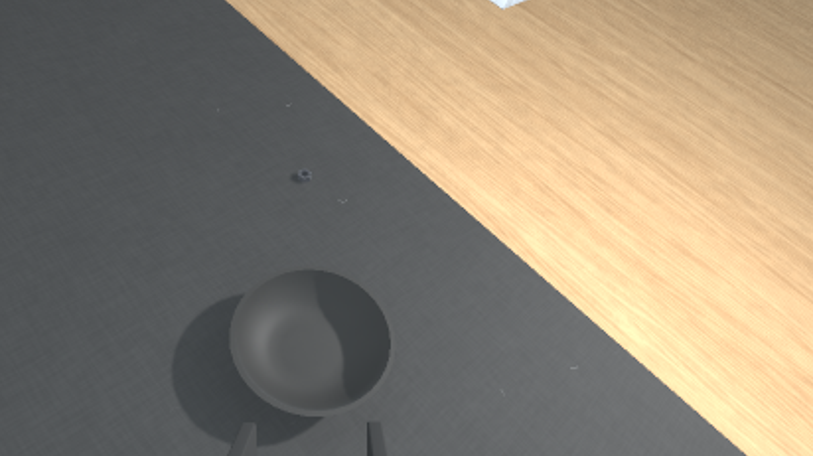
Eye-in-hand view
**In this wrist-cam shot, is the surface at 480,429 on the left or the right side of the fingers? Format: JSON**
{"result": "right"}

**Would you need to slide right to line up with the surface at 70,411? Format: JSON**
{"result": false}

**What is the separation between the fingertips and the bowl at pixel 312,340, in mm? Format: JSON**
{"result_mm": 145}

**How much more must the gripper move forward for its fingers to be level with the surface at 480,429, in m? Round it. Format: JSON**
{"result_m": 0.13}

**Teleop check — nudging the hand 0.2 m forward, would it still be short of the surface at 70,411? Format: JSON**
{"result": false}

